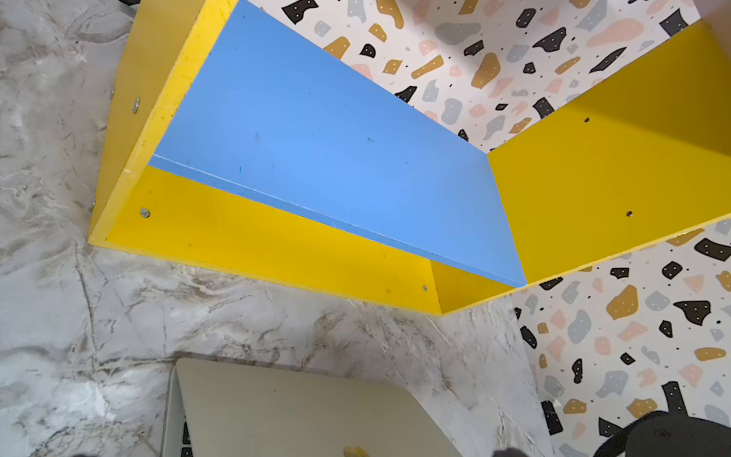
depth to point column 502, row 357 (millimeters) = 733
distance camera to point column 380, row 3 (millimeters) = 537
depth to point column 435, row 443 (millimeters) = 452
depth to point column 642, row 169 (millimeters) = 502
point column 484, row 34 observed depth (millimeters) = 613
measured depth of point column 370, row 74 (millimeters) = 631
